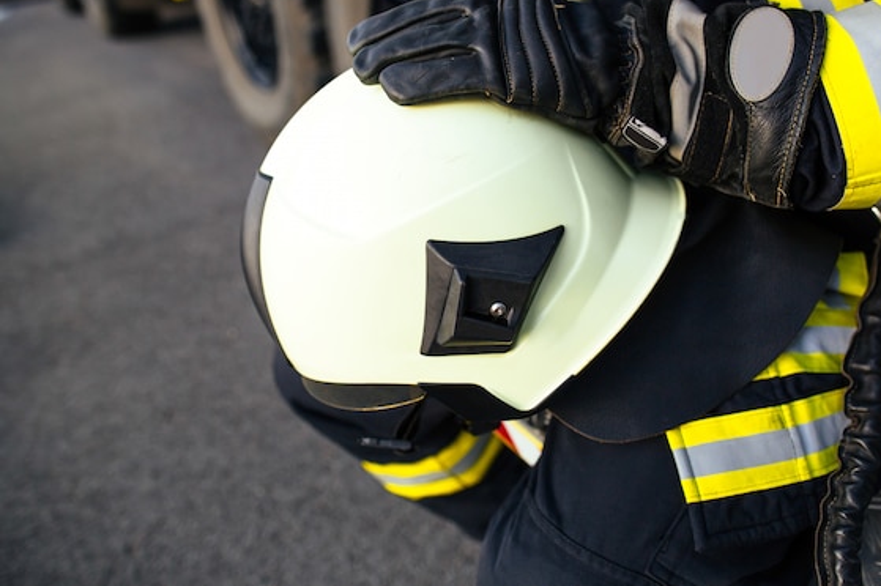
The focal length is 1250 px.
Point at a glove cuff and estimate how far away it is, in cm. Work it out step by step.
Location: (755, 101)
Edges: (732, 194), (777, 8)
Size in the image = √((777 − 732)² + (194 − 8)²) = 191 px
True size ≈ 12.4 cm
Depth = focal length × true size / size in the image = 1250 × 12.4 / 191 = 81.2 cm
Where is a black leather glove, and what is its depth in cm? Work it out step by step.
Location: (615, 71)
Edges: (355, 29), (809, 104)
Size in the image = √((809 − 355)² + (104 − 29)²) = 460 px
True size ≈ 30.9 cm
Depth = focal length × true size / size in the image = 1250 × 30.9 / 460 = 84.0 cm
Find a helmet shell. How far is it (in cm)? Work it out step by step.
Location: (446, 194)
Edges: (245, 229), (673, 248)
Size in the image = √((673 − 245)² + (248 − 229)²) = 428 px
True size ≈ 29.3 cm
Depth = focal length × true size / size in the image = 1250 × 29.3 / 428 = 85.6 cm
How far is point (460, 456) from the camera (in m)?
1.004
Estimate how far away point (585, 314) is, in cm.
86.3
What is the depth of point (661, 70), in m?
0.843
